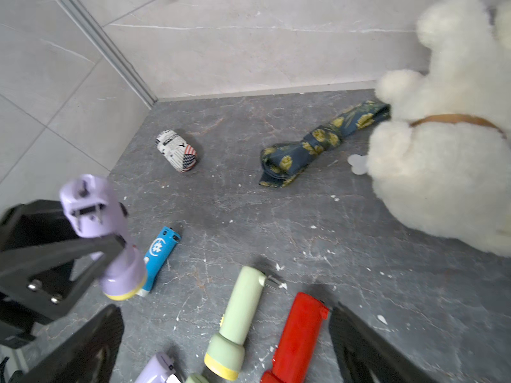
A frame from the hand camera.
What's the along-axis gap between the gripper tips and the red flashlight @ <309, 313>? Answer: That'd be 97 millimeters.
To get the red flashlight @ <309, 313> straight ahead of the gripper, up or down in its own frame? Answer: Shift down.
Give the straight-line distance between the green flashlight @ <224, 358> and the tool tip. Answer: Around 202 millimeters to the green flashlight @ <224, 358>.
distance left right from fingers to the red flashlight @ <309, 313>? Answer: Probably 89 millimeters right.
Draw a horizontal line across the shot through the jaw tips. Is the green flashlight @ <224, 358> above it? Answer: No.
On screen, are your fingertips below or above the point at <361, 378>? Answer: The fingertips appear above the point at <361, 378> in the picture.
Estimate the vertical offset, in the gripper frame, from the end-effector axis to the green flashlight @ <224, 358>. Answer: It's 185 millimeters down.
